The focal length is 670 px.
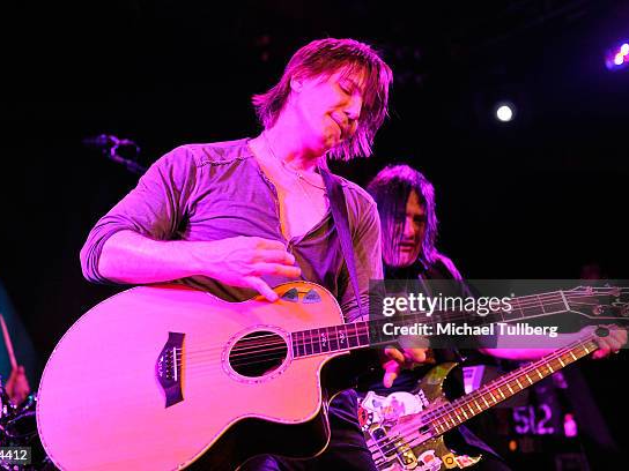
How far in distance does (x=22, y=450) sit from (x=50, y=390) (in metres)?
2.18

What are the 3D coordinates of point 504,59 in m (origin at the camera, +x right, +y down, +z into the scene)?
(1.87, -1.73, 6.60)

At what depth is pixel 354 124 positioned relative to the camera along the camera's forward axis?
2.70 metres

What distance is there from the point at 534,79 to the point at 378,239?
4.47 m

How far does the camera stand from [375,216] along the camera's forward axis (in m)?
2.86

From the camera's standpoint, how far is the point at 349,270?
8.45ft

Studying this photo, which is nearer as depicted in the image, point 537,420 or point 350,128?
point 350,128

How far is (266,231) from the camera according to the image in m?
2.41

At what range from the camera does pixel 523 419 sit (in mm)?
7251

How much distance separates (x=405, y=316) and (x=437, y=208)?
4.97m

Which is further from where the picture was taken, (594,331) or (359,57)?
(594,331)

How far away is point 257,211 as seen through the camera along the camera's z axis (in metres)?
2.45

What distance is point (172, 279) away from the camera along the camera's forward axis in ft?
7.32

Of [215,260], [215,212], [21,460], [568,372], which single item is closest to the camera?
[215,260]

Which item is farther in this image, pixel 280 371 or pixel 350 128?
pixel 350 128

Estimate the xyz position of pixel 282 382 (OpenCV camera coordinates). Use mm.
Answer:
(-99, 459, 2077)

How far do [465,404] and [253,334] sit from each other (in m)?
1.95

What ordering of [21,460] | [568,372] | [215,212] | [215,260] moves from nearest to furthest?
[215,260] → [215,212] → [21,460] → [568,372]

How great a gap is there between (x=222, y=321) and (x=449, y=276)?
253cm

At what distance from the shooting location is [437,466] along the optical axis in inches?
140

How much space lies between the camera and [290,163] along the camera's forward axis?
275 cm

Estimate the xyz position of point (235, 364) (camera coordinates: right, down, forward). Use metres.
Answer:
(-0.25, 0.41, 2.12)

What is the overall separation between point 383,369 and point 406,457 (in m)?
0.47
